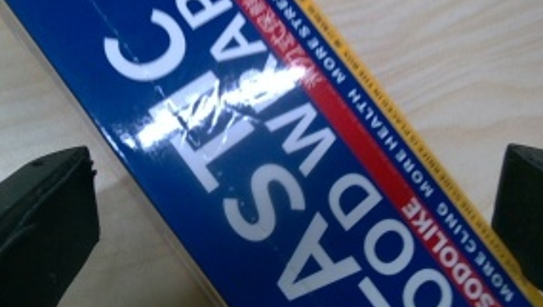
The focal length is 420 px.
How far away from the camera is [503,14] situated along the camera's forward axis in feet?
0.590

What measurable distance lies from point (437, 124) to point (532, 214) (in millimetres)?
79

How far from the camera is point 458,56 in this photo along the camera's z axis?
16.6cm

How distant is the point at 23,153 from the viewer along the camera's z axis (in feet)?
0.364

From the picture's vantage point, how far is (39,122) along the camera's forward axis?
0.114m

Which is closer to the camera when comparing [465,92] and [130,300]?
[130,300]

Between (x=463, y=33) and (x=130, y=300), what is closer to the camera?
(x=130, y=300)

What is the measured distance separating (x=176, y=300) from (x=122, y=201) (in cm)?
3.1

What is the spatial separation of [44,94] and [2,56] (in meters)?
0.016

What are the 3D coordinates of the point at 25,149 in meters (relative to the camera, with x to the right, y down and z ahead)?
(-0.068, -0.001, 0.111)

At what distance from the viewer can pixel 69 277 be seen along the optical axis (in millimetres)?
78

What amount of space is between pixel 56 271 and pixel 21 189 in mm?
16

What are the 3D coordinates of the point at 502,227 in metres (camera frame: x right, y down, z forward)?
(0.048, 0.015, 0.089)

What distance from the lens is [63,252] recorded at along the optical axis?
7.5 cm

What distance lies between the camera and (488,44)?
17.3 cm

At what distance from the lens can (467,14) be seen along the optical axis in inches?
6.82

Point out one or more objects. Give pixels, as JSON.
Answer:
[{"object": "box", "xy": [269, 142]}]

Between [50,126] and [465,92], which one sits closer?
[50,126]
